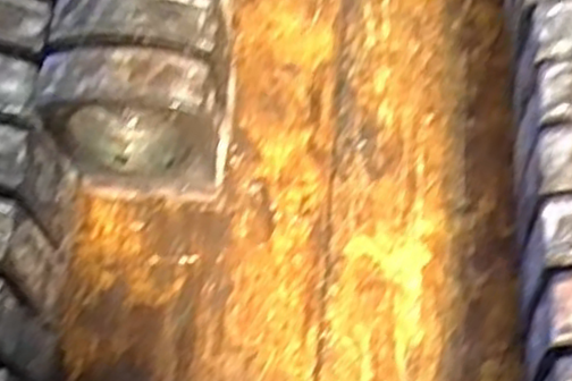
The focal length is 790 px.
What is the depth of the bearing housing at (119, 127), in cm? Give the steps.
Endpoints: (36, 103), (225, 103)
True span ≈ 19.6 cm
Span in the image = 225 - 36 = 189 px
Distance = focal length * true span / span in the image = 790 * 19.6 / 189 = 81.9 cm
